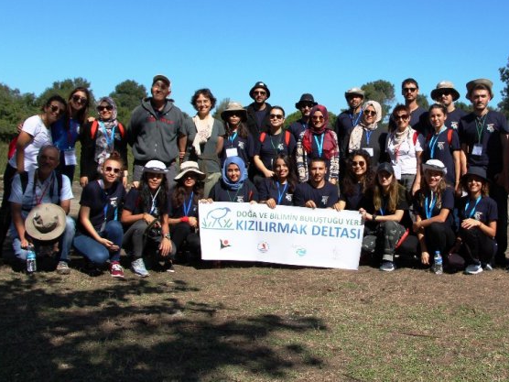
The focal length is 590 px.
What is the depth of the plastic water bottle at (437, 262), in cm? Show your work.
Edges: (437, 250), (437, 274)
Physical size ≈ 28.9 cm
Size in the image = 274 - 250 = 24 px
Distance from the camera = focal length × physical size / size in the image = 590 × 28.9 / 24 = 710.5 cm
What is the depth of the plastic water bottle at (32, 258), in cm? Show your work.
Edges: (30, 245), (31, 273)
Physical size ≈ 30.4 cm
Size in the image = √((31 - 30)² + (273 - 245)²) = 28 px
Distance from the camera = focal length × physical size / size in the image = 590 × 30.4 / 28 = 640.6 cm
